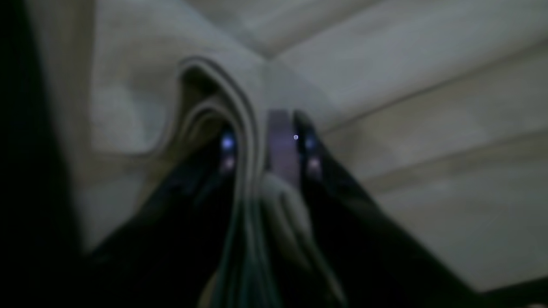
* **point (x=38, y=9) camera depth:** 16 centimetres
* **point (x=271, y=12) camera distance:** 14 centimetres
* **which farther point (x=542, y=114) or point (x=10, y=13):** point (x=10, y=13)
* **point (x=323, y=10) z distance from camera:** 14 centimetres
